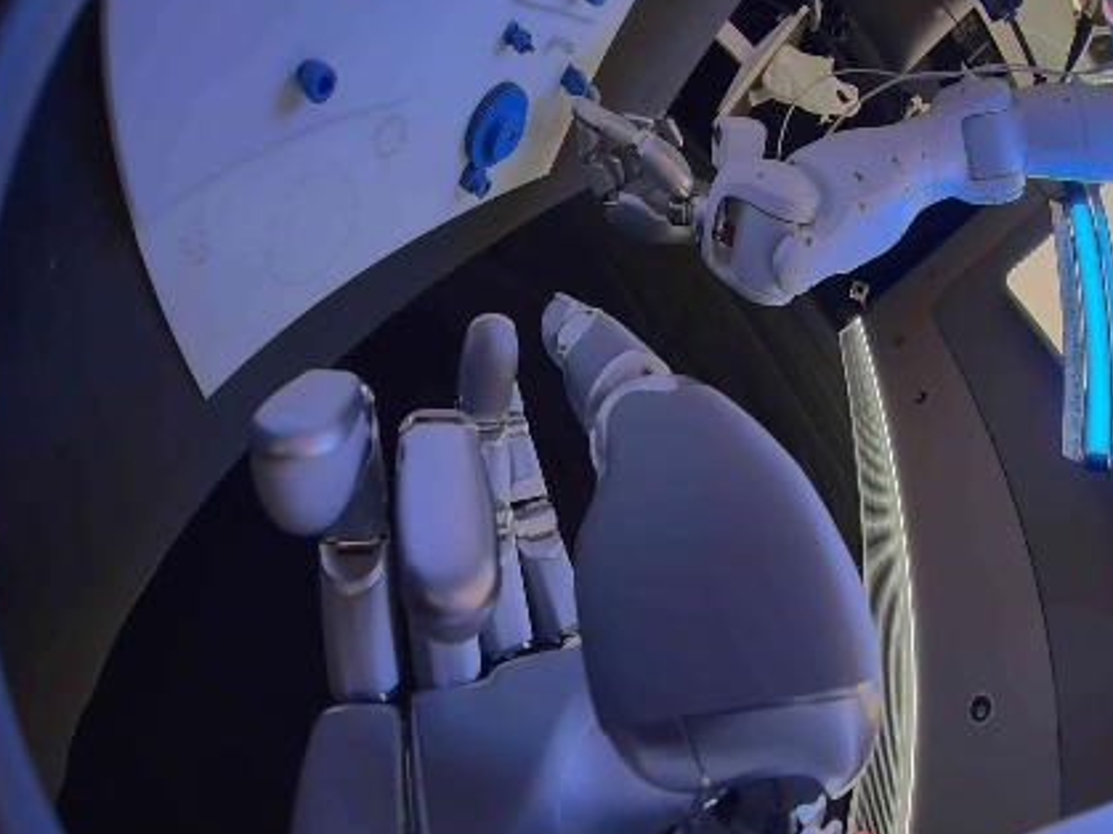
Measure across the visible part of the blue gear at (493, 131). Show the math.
Real size: about 7.6 cm
Edges: (466, 187), (517, 85)
Size in the image = sqrt((517 - 466)^2 + (187 - 85)^2) = 114 px
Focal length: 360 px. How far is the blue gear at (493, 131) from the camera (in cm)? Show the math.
Depth = focal length * real size / size in the image = 360 * 7.6 / 114 = 24.0 cm
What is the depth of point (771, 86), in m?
1.178
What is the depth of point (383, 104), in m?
0.134
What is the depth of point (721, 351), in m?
1.261
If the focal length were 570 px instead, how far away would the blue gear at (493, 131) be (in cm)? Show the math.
Depth = focal length * real size / size in the image = 570 * 7.6 / 114 = 38.0 cm
